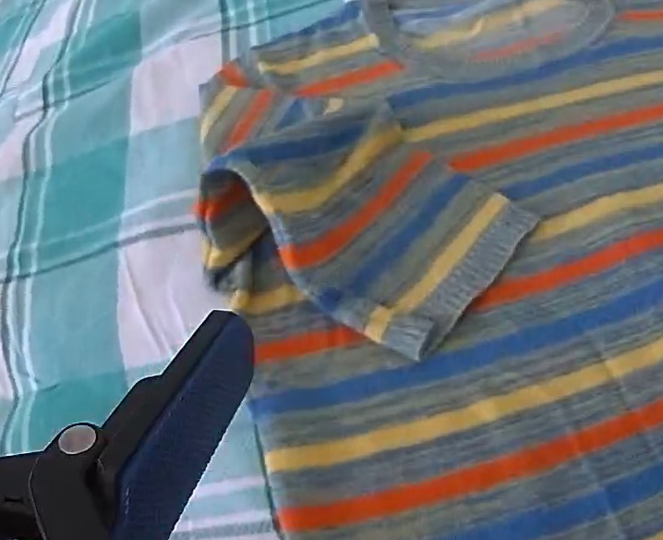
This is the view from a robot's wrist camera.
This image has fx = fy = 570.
Which is nearer in depth, the striped knit sweater seen at 615,280 or the surface at 0,138? -> striped knit sweater seen at 615,280
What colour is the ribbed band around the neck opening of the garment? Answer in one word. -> Grey
What's the straight distance from the surface at 120,328 over to the striped knit sweater seen at 615,280 (m)? -> 0.265
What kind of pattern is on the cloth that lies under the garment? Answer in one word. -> Plaid
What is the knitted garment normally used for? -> It is worn on the upper body as clothing.
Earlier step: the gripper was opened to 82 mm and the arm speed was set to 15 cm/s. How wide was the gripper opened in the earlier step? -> 82 mm
